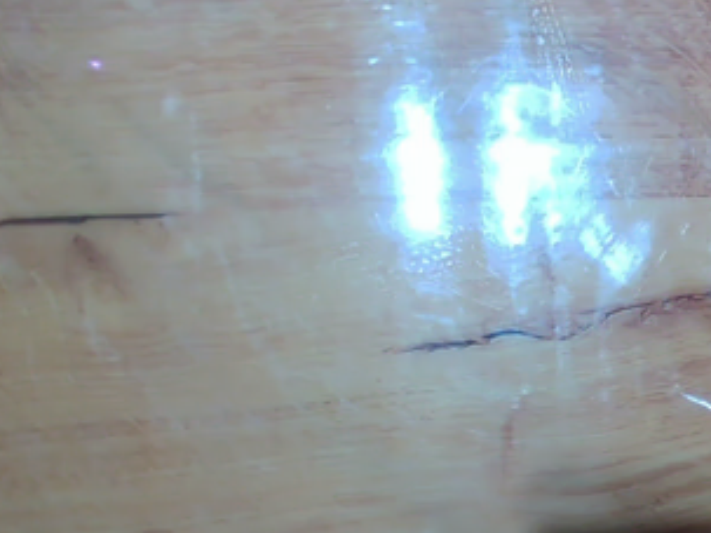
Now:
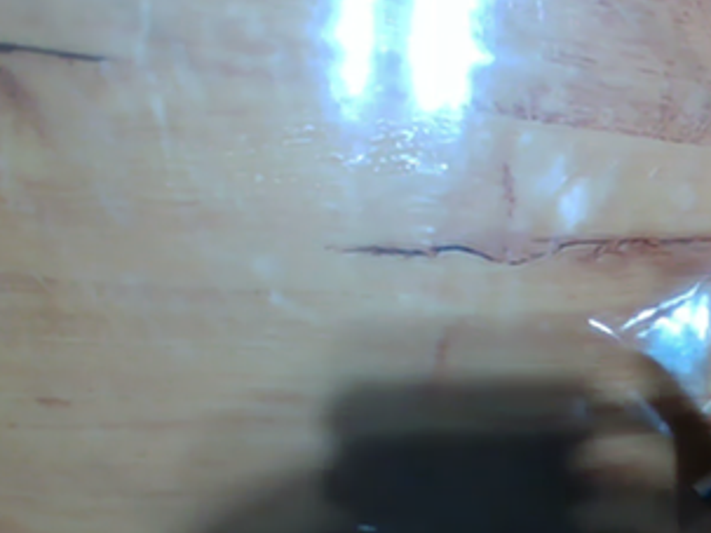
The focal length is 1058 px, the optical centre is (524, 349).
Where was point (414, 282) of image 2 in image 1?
[471, 372]
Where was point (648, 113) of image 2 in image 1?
[670, 175]
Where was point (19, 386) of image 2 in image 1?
[125, 522]
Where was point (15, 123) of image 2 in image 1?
[96, 284]
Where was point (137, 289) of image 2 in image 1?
[218, 417]
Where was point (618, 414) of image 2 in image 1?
[691, 471]
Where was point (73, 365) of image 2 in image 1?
[170, 496]
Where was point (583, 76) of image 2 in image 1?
[601, 151]
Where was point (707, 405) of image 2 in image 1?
out of view
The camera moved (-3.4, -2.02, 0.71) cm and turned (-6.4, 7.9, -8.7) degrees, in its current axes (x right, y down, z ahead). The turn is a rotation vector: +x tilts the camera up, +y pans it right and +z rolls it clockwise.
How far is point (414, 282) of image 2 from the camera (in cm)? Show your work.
Match in image 1: (471, 372)
Lens distortion: small
Corrected for the turn = (471, 372) rotated by (6.4, -7.9, 8.7) degrees = (329, 233)
Disparity in x = 329 - 414 = -85 px
Pixels from centre = 329 - 524 = -195 px
Depth = (focal length * move right - pixels from centre * move ahead) / disparity = (1058 * (-3.4) - (-195) * 0.71) / (-85) = (-3597.2 - (-138.45)) / (-85) = -3458.75 / (-85) = 40.7 cm
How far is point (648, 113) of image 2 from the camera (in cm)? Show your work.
Match in image 1: (670, 175)
Lens distortion: small
Corrected for the turn = (670, 175) rotated by (6.4, -7.9, 8.7) degrees = (559, 67)
Disparity in x = 559 - 648 = -89 px
Pixels from centre = 559 - 524 = 35 px
Depth = (focal length * move right - pixels from centre * move ahead) / disparity = (1058 * (-3.4) - 35 * 0.71) / (-89) = (-3597.2 - 24.85) / (-89) = -3622.05 / (-89) = 40.7 cm
